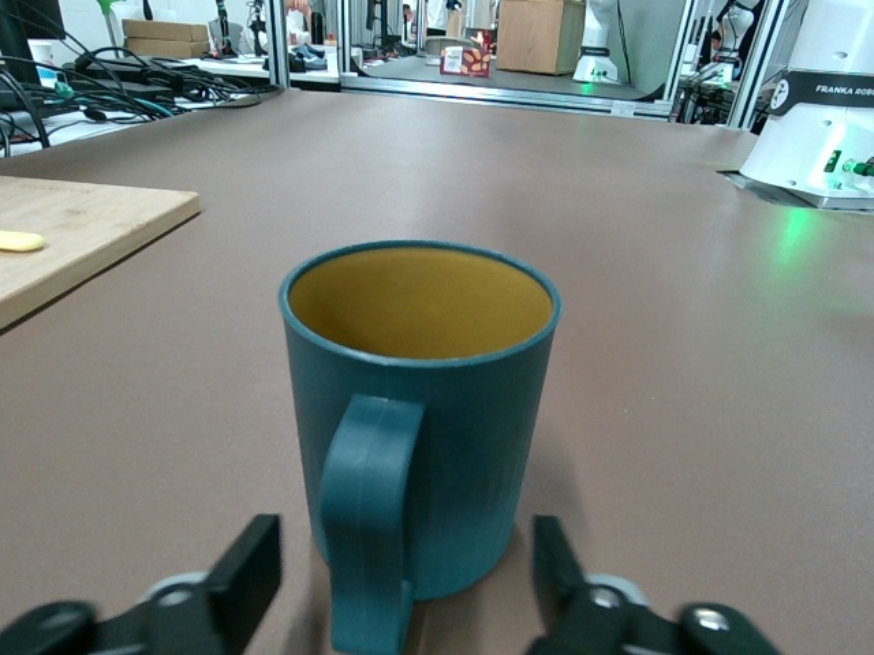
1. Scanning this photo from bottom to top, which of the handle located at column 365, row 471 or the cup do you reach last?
The cup.
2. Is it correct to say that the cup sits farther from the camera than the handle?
Yes.
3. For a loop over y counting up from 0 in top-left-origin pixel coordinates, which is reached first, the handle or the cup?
The cup.
